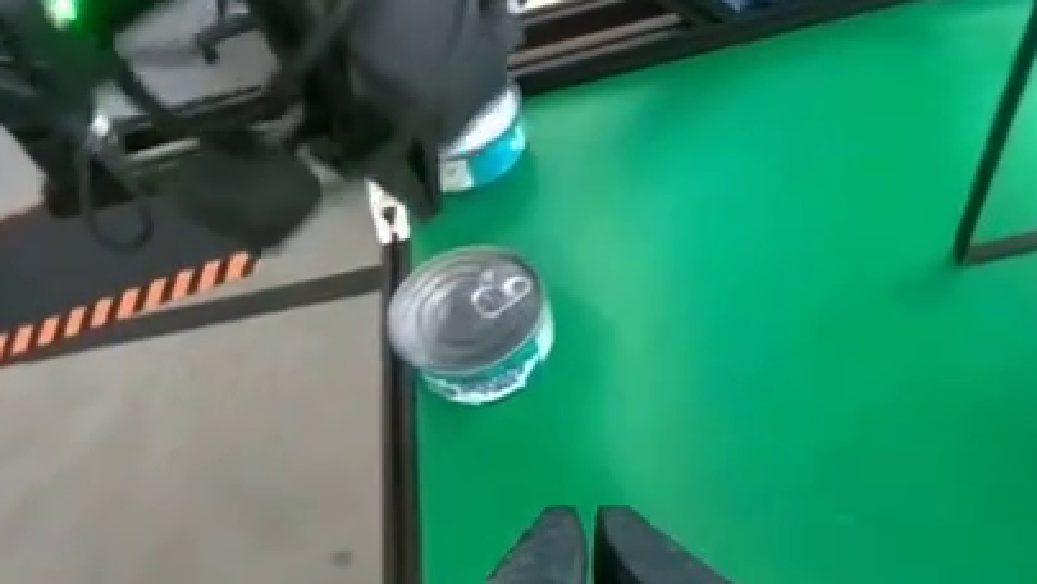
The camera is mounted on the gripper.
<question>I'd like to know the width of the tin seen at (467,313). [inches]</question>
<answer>About 3.2 inches.</answer>
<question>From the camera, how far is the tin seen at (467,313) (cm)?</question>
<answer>About 44.3 centimetres.</answer>
